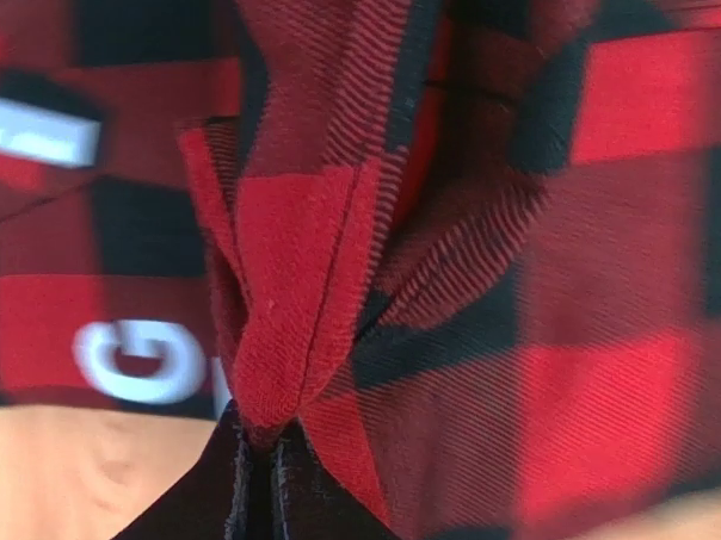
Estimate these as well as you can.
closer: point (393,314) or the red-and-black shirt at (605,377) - Point (393,314)
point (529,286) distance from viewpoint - 215 millimeters
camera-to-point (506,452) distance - 228 millimeters
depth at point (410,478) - 222 millimeters
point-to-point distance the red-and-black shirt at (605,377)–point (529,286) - 37 millimeters
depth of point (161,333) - 234 millimeters
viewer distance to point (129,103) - 215 millimeters
